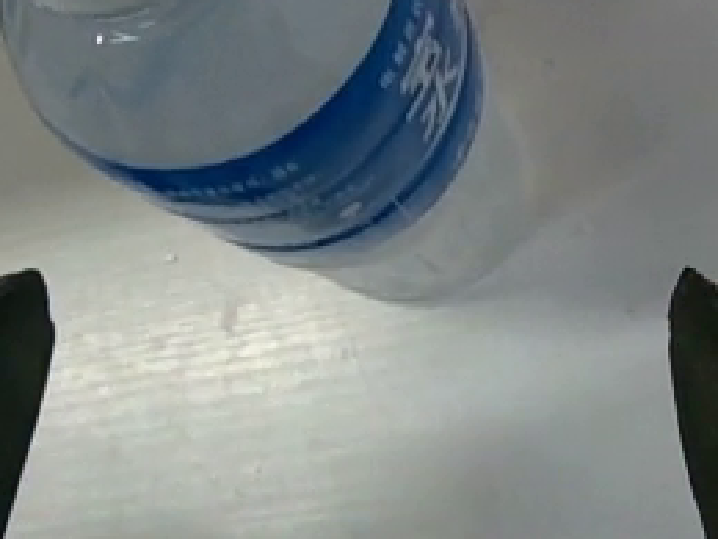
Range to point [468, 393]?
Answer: 291 millimetres.
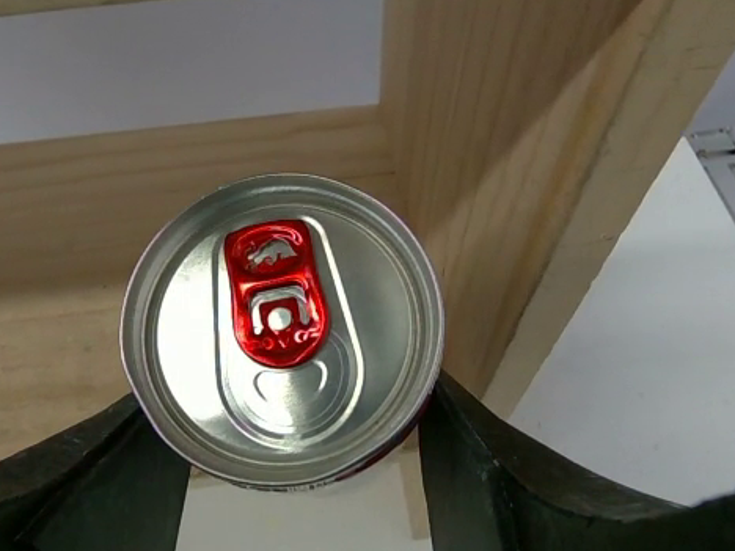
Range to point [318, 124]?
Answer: 343 millimetres.
